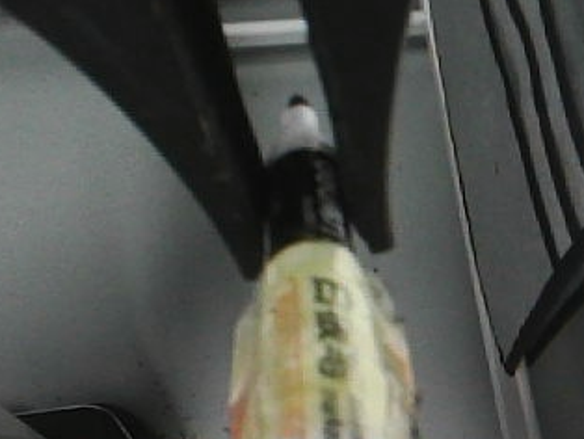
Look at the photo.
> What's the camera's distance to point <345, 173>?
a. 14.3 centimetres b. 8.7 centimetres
a.
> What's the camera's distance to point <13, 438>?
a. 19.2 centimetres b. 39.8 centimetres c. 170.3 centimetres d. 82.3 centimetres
d.
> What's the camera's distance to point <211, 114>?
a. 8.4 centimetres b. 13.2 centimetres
b.
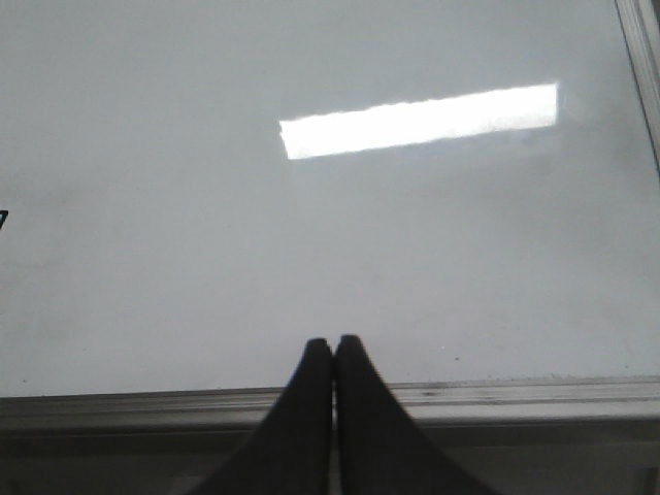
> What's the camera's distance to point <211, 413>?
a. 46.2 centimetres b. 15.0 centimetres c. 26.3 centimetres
c.
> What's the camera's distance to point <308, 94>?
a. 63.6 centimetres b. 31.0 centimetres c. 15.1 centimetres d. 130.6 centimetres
b.
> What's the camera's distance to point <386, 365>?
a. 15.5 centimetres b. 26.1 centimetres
b.
